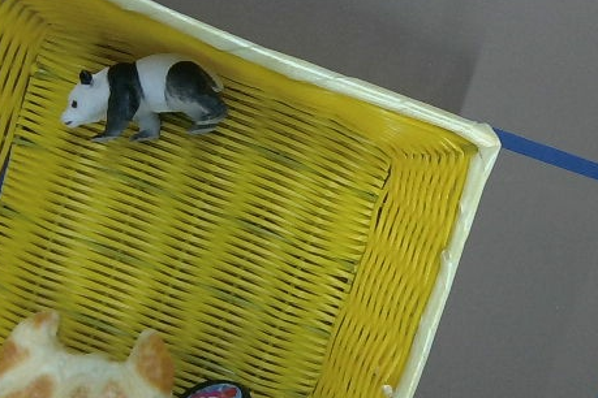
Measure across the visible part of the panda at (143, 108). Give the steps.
Real size ~ 4.5 cm
Edge pixels: (137, 61), (147, 139)
Apparent size = sqrt((147 - 137)**2 + (139 - 61)**2) = 79 px
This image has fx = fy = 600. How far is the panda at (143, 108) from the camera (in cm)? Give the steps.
Distance from the camera = focal length * real size / apparent size = 600 * 4.5 / 79 = 34.2 cm
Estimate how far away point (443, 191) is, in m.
0.32
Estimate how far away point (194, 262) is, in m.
0.37
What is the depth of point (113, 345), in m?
0.37
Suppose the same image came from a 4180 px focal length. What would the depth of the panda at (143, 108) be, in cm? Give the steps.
Distance from the camera = focal length * real size / apparent size = 4180 * 4.5 / 79 = 238.1 cm
